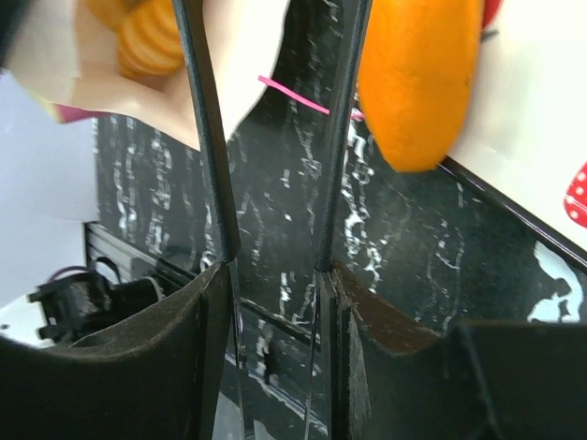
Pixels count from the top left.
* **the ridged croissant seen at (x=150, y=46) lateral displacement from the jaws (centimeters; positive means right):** -13.4
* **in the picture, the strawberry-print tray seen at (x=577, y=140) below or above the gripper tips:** above
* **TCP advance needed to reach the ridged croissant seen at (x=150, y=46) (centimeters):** 31.1
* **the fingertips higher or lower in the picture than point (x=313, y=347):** higher
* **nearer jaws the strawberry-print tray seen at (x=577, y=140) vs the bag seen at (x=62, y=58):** strawberry-print tray
